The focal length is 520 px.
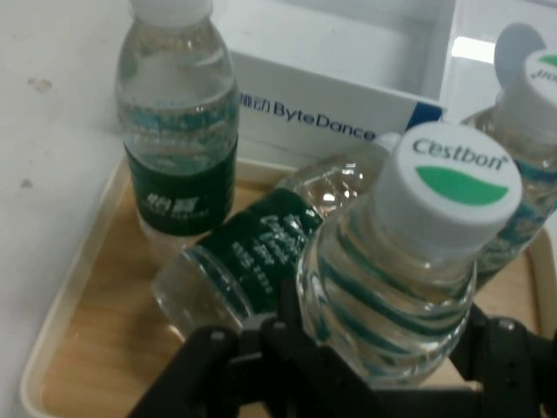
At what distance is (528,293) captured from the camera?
0.357 metres

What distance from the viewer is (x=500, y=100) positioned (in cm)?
19.9

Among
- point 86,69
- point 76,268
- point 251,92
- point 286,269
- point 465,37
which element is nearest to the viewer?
point 286,269

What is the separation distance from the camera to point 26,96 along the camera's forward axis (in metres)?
0.411

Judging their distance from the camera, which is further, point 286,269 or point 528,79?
point 286,269

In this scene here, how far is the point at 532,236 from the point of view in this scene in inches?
9.48

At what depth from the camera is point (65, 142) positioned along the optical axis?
1.281 feet

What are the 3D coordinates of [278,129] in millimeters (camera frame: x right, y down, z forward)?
(-1, -59, 389)

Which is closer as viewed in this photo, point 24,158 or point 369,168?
point 369,168

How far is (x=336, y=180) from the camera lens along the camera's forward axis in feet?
1.035

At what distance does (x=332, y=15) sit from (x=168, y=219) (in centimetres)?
30.2

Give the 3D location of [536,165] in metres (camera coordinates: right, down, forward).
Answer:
(0.097, -0.016, 0.199)

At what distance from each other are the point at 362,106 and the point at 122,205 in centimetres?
17.6

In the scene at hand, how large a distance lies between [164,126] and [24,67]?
0.836 ft

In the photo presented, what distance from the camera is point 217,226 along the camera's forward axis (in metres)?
0.317

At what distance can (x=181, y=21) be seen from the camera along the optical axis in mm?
207

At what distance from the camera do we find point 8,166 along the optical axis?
0.373 metres

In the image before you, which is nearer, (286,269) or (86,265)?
(286,269)

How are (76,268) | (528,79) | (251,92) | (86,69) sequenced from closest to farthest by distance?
(528,79)
(76,268)
(251,92)
(86,69)

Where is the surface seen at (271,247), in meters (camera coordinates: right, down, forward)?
(-0.004, 0.021, 0.283)

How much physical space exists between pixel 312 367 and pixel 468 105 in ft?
1.298

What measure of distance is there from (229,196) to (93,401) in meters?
0.136

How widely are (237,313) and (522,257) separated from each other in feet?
0.709
